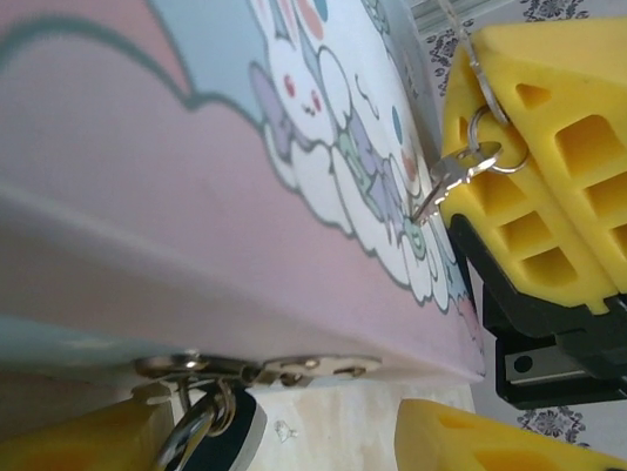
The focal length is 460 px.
| sensor-to-pixel 324,423 distance | 19 centimeters |
| distance camera to the key at 442,188 | 10 centimeters |
| pixel 595,186 / the key at 442,188 distance | 3 centimeters |
| nearer to lens (pixel 593,439 / pixel 595,186) | Pixel 595,186 |
| pixel 606,135 depth (from camera) | 9 centimeters |
